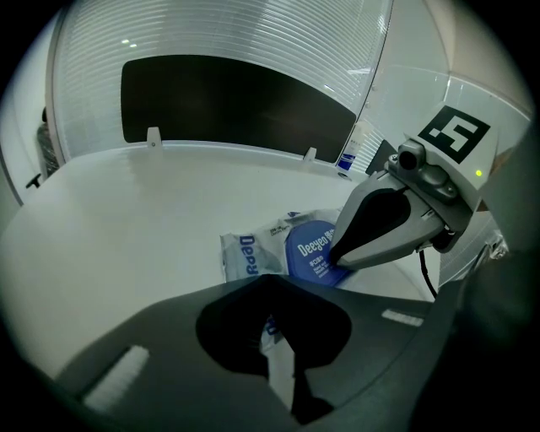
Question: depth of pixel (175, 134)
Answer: about 24.4 cm

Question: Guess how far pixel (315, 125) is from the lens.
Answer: about 34.6 cm

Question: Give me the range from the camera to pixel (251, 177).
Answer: about 23.4 cm

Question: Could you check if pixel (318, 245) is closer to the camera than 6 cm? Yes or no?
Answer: no

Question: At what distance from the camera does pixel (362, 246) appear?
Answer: about 9.0 cm

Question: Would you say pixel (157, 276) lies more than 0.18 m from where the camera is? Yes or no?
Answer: no

